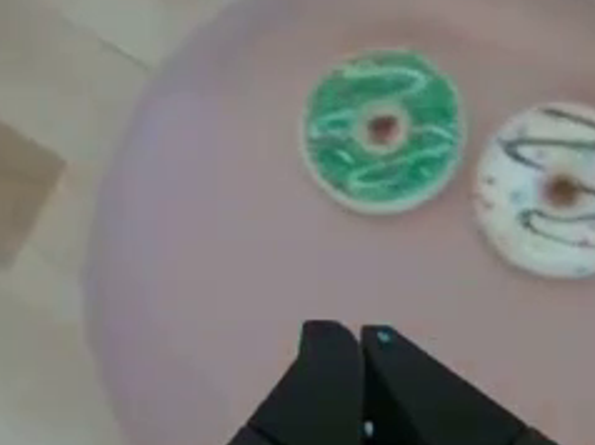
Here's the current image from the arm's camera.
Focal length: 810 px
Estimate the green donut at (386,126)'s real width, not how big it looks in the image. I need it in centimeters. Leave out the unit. 4.7
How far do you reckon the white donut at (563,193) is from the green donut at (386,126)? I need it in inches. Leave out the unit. 2.1
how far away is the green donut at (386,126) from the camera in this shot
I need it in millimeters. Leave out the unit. 240
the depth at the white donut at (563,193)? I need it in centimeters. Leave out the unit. 22.6
